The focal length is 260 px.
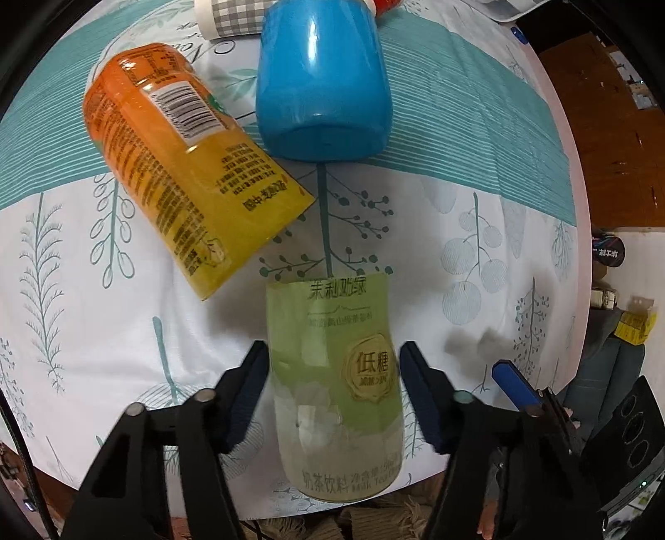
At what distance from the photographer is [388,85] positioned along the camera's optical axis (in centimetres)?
10.0

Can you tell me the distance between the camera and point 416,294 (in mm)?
162

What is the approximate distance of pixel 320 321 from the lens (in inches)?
3.46

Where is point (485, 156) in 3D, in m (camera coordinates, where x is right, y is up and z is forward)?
(0.137, 0.111, 0.177)

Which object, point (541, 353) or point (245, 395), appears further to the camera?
point (541, 353)

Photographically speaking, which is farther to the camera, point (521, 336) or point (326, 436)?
point (521, 336)

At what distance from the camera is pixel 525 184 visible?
7.84 inches

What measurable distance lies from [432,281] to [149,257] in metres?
0.18

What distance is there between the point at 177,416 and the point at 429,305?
0.16 metres

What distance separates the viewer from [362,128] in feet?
0.31

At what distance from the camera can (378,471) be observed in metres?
0.09

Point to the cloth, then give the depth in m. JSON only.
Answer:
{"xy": [477, 233], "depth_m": 0.177}

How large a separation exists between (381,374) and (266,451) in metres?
0.11

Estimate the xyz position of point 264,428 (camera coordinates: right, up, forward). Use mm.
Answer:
(-42, -91, 137)

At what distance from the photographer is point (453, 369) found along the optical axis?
178 mm

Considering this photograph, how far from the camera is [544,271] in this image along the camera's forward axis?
21.6 cm

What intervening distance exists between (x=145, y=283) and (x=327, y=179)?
11.9 cm
